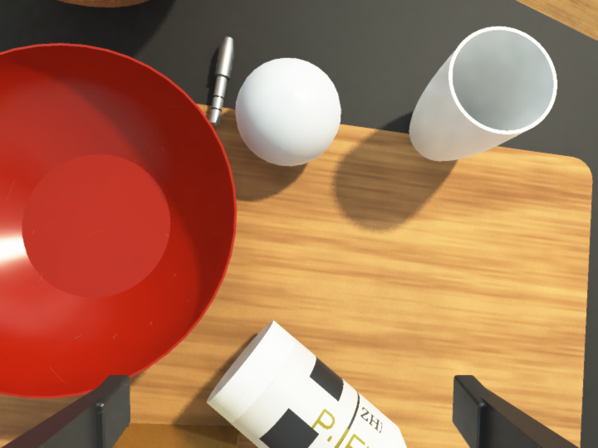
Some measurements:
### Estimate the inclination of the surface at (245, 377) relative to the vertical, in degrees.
90 degrees

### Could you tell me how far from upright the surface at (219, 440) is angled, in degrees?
0 degrees

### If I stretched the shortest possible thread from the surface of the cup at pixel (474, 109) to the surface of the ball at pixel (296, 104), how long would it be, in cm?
4 cm

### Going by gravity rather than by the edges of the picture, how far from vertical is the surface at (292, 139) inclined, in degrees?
42 degrees

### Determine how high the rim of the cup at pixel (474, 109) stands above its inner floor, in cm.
7 cm

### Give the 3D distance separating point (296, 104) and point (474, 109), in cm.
12 cm

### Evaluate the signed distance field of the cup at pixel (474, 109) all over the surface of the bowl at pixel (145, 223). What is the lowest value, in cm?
10 cm

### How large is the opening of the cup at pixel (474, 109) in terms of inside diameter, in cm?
5 cm

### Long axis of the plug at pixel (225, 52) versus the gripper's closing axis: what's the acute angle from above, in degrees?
82 degrees

